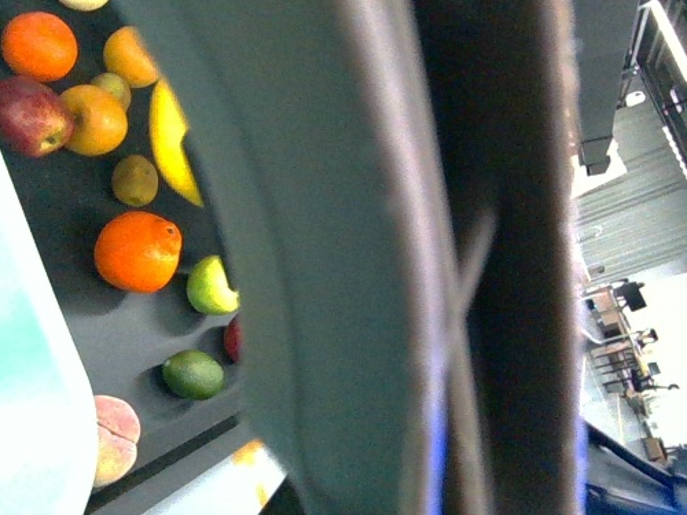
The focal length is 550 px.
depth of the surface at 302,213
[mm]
49mm
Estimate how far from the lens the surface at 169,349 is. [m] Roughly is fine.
0.66m
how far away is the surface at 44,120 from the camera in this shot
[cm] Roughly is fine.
54cm
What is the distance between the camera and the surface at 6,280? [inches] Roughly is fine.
8in
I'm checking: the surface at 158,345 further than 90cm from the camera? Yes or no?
no
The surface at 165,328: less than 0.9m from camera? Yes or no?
yes
